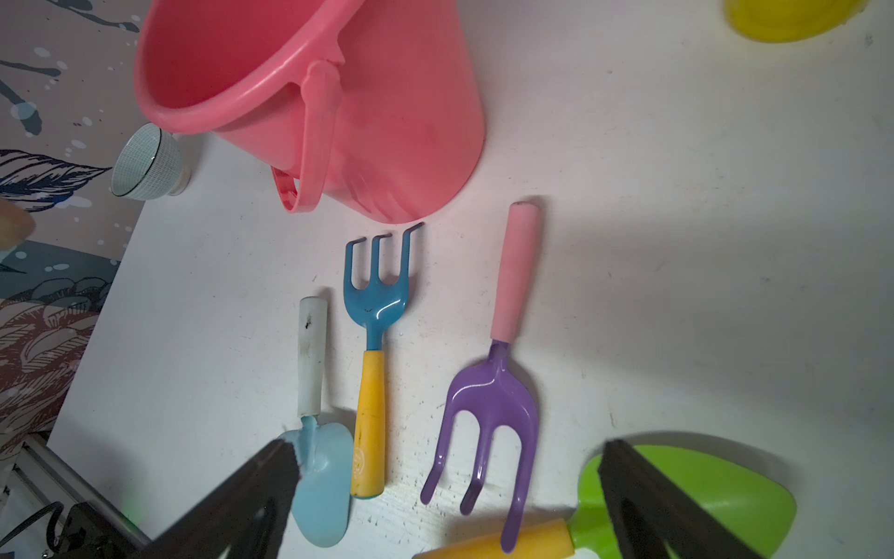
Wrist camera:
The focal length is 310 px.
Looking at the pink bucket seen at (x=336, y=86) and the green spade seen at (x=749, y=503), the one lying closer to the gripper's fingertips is the pink bucket.
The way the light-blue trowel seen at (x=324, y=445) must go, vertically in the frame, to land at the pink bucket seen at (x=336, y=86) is up.
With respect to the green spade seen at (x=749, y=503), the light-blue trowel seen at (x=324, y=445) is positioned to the left in the frame.
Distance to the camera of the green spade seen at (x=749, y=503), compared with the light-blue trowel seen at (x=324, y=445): closer.
